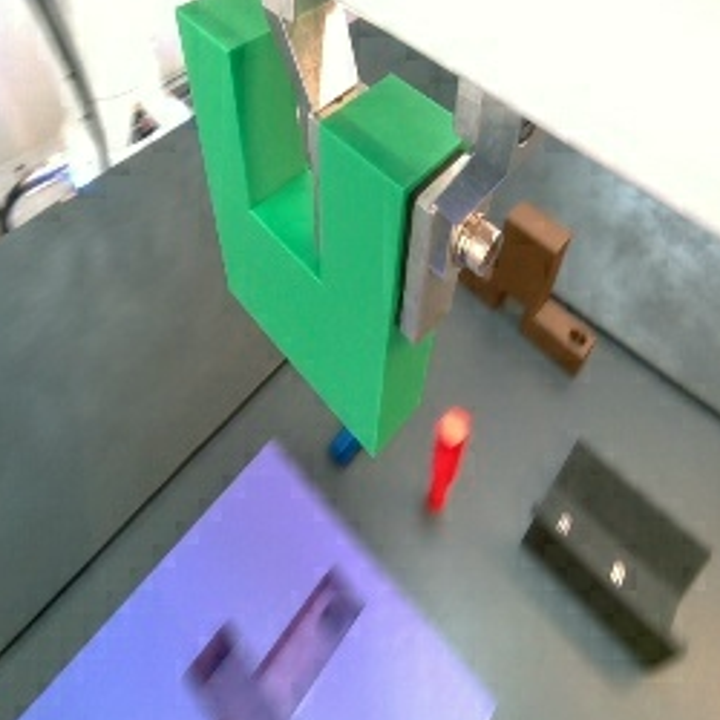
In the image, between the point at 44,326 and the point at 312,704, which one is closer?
the point at 312,704

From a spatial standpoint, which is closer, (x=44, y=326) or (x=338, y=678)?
(x=338, y=678)

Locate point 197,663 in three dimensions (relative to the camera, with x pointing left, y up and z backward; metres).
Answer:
(0.116, -0.162, -0.316)

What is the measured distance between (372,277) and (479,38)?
7.1 centimetres

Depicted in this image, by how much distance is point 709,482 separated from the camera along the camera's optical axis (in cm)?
44.3

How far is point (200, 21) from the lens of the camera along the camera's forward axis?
153mm

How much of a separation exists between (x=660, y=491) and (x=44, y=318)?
1.878 feet

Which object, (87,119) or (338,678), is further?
(87,119)

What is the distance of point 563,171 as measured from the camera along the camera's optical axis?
1.763 feet

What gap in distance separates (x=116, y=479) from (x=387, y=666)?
26.6cm

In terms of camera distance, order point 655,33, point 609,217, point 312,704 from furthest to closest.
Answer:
point 609,217 > point 312,704 > point 655,33

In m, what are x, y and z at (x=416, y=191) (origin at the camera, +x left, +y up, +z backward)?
(-0.015, 0.033, -0.120)

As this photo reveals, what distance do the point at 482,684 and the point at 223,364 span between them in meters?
0.319

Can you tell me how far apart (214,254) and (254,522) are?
20.9cm

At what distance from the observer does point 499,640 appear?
1.217 ft

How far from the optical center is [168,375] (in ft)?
1.393

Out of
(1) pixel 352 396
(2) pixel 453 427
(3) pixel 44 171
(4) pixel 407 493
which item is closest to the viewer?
(1) pixel 352 396

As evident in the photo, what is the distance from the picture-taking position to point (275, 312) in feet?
0.663

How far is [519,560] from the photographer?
1.324 ft

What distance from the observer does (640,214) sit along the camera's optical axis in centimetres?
50.8

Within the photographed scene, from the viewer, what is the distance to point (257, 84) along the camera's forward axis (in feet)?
0.516

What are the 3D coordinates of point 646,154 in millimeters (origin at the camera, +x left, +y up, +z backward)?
(-41, 22, -65)

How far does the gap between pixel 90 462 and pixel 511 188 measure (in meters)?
0.517
